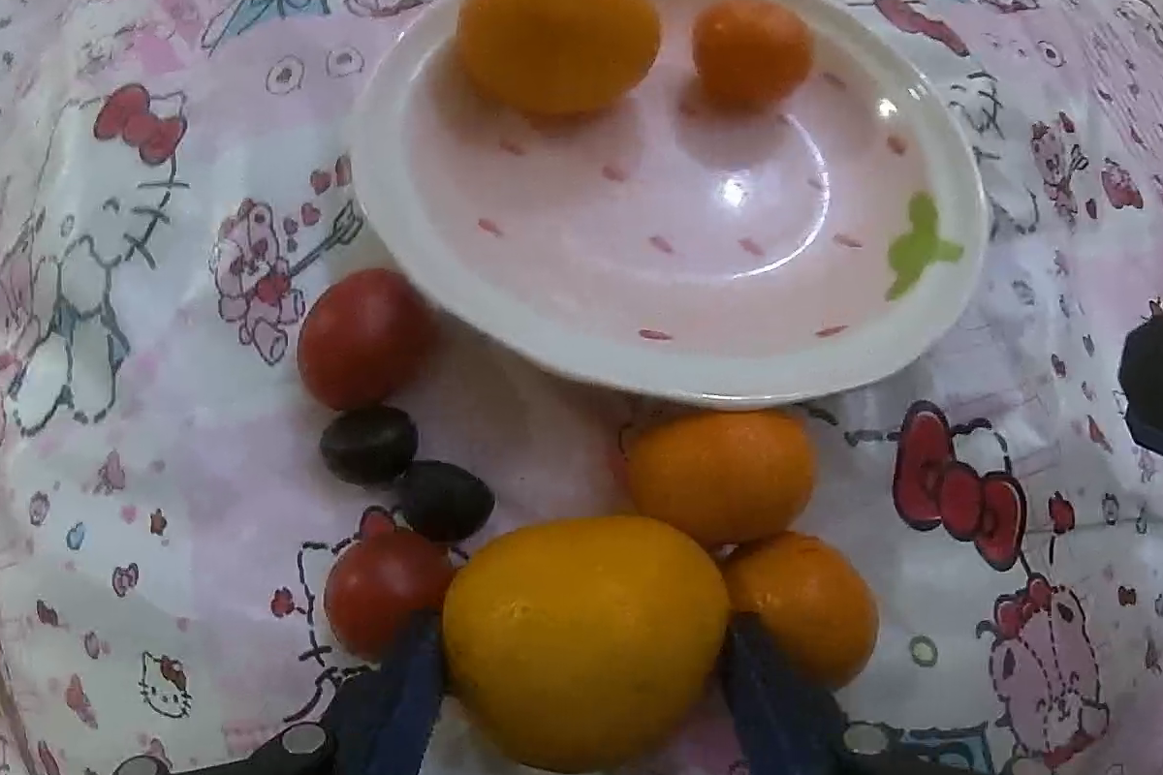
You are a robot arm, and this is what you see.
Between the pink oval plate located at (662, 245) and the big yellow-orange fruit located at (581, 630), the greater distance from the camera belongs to the pink oval plate.
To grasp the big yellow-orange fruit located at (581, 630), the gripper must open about 5.2 centimetres.
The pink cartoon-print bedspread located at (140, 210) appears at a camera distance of 14.0 centimetres.
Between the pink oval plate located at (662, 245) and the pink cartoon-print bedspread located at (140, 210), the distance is 16.9 centimetres.
